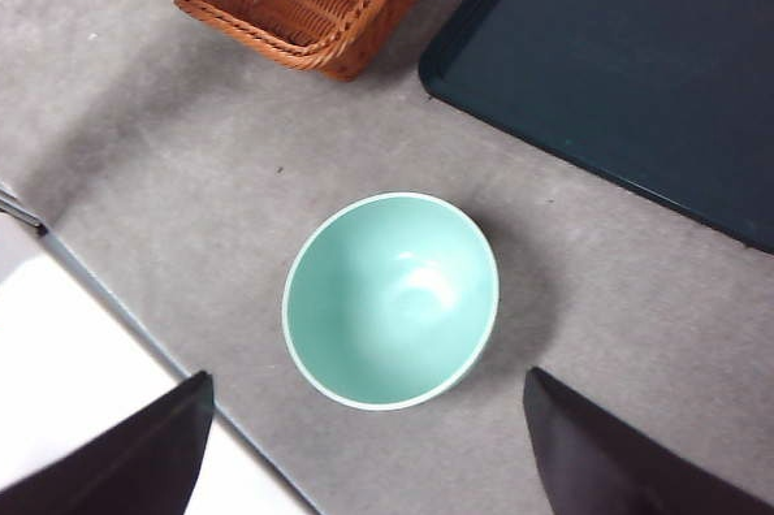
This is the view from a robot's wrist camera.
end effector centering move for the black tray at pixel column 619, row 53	right 15.9 cm, up 5.2 cm
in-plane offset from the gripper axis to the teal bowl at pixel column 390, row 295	right 1.4 cm, down 8.9 cm
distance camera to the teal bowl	36.9 cm
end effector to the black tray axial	28.8 cm
